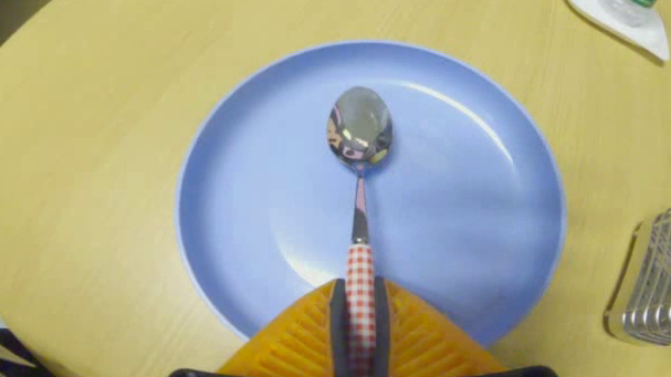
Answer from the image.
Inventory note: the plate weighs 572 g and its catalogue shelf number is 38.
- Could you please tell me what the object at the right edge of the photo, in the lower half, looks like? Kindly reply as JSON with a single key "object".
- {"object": "silver metal wire rack or holder"}
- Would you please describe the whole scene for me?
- A gripper with orange, ribbed fingers is holding a spoon by its red and white checked handle over a round blue plate. The plate rests on a light wooden-looking table. A silver wire object sits at the right edge, and part of a white item with something clear and green on it shows in the top right corner.
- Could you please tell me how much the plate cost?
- I'm sorry, but I can't tell the plate's price from a photo.
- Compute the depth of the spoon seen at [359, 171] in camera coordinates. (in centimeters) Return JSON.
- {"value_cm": 20.1}
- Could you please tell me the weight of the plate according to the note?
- According to the note, the plate weighs 572 g.
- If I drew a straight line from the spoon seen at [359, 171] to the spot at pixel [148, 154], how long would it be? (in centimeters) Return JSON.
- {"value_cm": 14.9}
